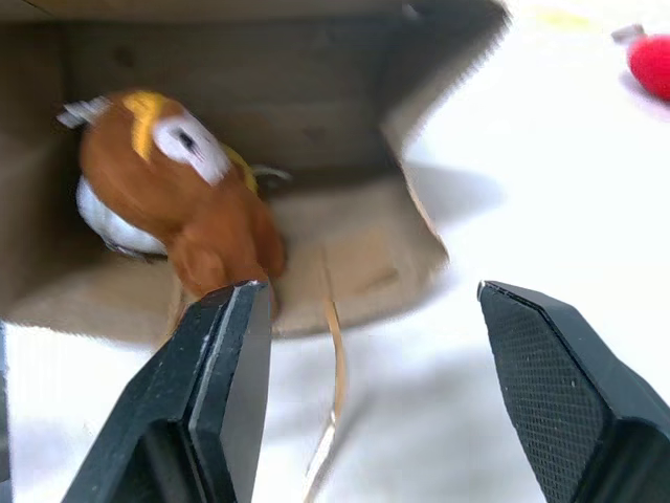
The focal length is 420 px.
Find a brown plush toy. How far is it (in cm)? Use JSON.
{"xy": [161, 182], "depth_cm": 16.5}
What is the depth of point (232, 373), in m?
0.06
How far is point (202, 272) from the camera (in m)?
0.17
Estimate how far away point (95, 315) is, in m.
0.18
